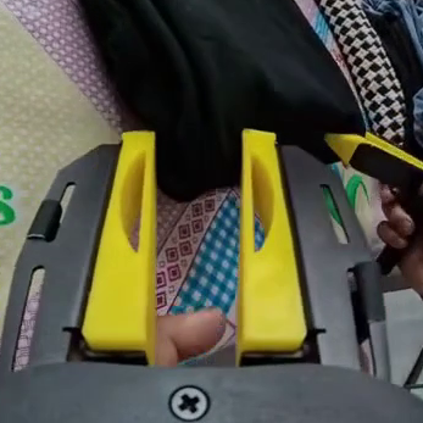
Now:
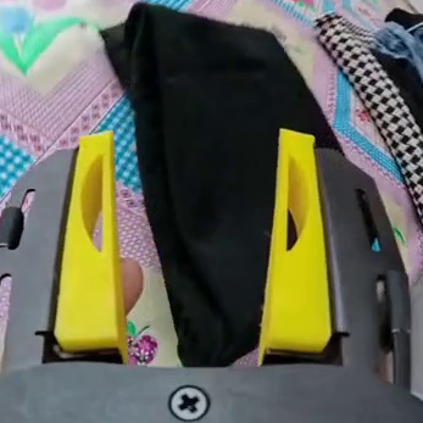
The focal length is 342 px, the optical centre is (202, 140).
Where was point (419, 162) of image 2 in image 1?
[396, 118]
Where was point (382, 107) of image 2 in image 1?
[362, 53]
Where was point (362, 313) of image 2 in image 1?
on the gripper
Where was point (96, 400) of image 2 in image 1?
on the gripper
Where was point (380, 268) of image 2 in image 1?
on the gripper
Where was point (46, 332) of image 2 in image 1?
on the gripper
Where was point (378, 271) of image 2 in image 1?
on the gripper
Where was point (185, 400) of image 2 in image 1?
on the gripper
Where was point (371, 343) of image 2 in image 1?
on the gripper
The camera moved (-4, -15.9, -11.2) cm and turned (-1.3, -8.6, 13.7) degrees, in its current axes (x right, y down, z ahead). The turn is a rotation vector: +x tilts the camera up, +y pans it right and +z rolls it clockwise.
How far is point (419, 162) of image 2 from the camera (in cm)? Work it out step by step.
Match in image 1: (396, 118)
Lens distortion: too large to triangulate
Depth by eye ≈ 52.8 cm
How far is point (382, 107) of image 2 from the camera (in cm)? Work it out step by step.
Match in image 1: (362, 53)
Lens distortion: too large to triangulate
Depth by eye ≈ 57.8 cm
